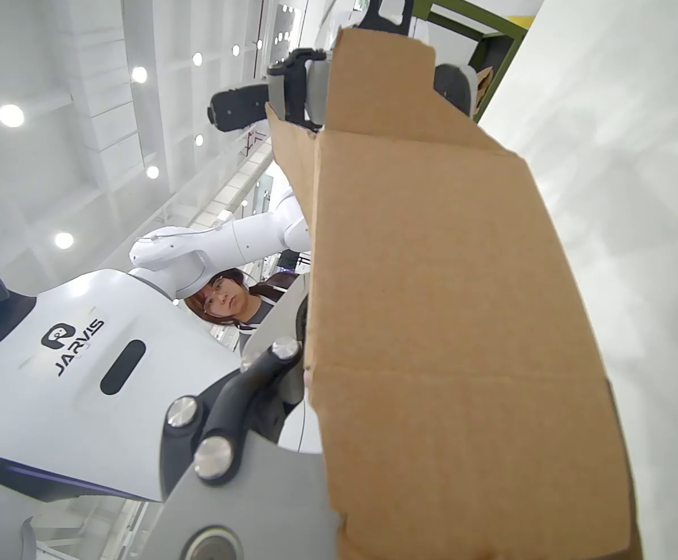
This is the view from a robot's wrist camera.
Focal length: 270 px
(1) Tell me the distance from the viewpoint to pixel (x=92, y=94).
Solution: Its depth is about 3.26 metres.
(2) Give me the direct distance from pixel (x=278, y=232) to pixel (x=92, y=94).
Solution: Close to 4.91 metres.
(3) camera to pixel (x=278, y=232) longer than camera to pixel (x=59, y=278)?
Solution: nope
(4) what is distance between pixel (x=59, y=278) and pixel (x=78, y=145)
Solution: Roughly 1.96 metres in a straight line.
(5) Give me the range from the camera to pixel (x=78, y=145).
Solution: Approximately 3.42 metres.
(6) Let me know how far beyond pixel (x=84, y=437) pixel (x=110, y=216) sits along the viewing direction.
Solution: Estimated 3.80 metres.
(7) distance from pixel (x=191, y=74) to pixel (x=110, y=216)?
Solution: roughly 2.92 metres
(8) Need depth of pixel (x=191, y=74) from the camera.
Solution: It's roughly 4.47 metres from the lens.
